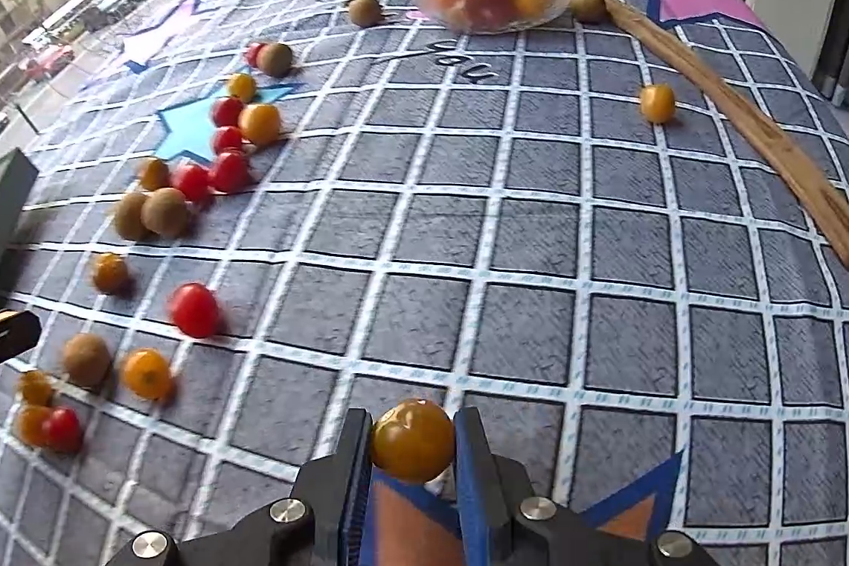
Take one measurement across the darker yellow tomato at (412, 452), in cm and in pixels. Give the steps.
Actual size ≈ 2.2 cm
Edge pixels: (412, 398), (412, 484)
Size in pixels = 484 - 398 = 86 px
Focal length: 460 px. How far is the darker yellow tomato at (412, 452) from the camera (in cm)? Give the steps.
Distance = focal length * actual size / size in pixels = 460 * 2.2 / 86 = 11.8 cm
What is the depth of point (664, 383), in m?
0.136
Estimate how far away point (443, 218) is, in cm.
18.9
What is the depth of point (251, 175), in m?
0.231
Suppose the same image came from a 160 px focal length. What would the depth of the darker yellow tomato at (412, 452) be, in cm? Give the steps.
Distance = focal length * actual size / size in pixels = 160 * 2.2 / 86 = 4.1 cm
